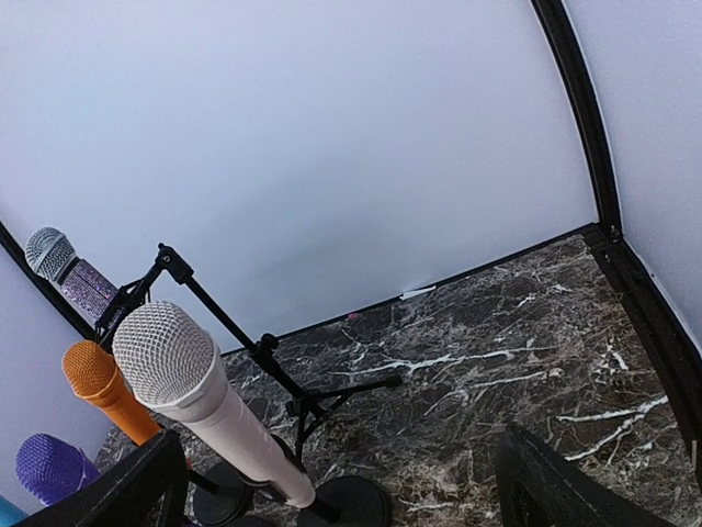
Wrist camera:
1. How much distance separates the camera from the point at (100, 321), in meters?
0.320
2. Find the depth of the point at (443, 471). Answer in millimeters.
338
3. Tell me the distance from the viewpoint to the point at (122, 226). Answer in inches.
25.5
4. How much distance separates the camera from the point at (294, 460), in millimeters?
248
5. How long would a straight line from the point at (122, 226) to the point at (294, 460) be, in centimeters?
60.2
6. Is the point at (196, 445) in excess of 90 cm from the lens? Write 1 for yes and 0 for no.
0
